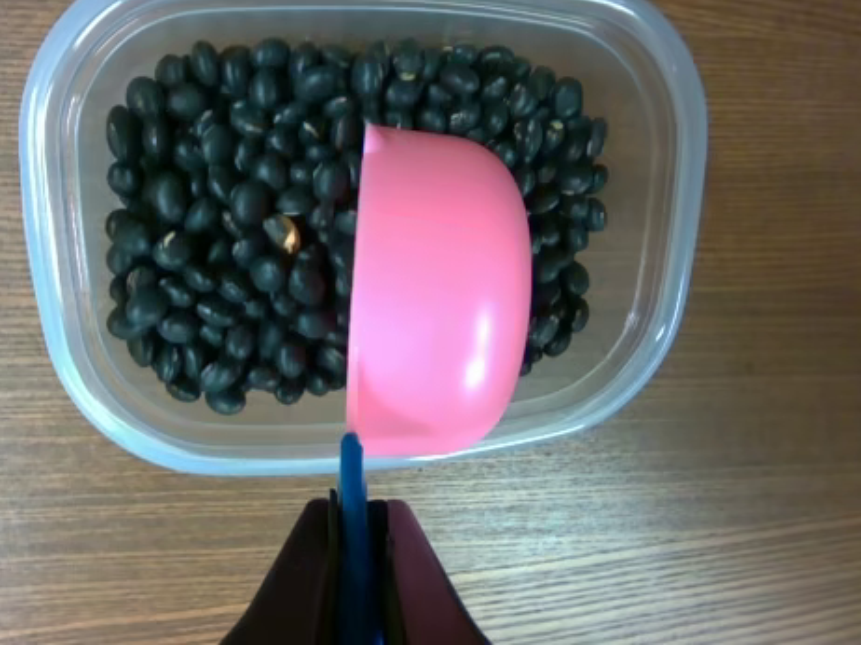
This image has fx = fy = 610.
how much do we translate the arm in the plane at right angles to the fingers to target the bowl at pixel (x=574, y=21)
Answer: right: 5.0 centimeters, up: 7.4 centimeters
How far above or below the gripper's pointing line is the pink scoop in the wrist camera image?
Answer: up: 3.1 centimeters
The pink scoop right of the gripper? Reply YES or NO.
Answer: YES
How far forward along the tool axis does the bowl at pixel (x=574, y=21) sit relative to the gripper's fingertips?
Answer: 8.5 centimeters
